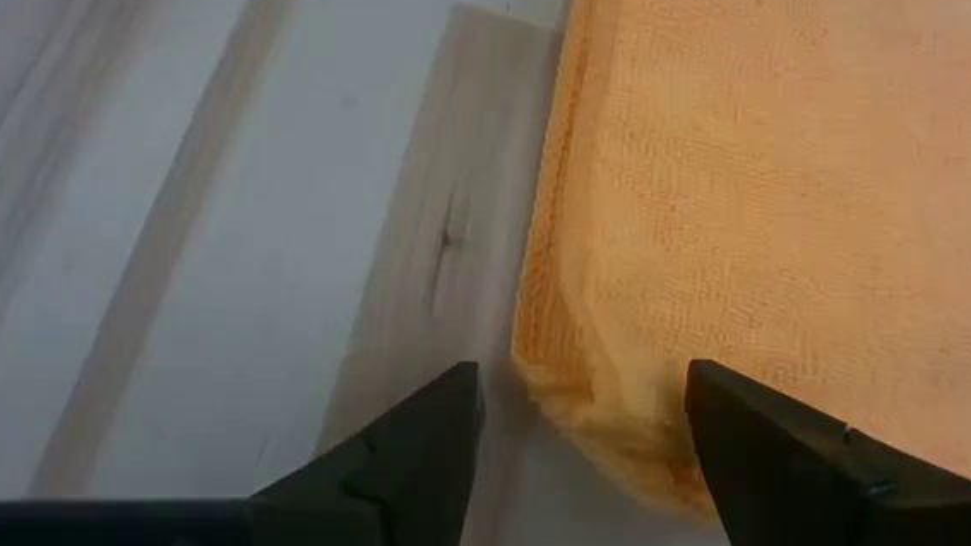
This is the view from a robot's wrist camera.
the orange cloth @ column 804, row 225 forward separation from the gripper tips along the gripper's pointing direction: 2.9 cm
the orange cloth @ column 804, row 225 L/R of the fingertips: right
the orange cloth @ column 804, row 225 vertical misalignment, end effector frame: 2.4 cm up
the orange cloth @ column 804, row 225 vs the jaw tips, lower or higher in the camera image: higher
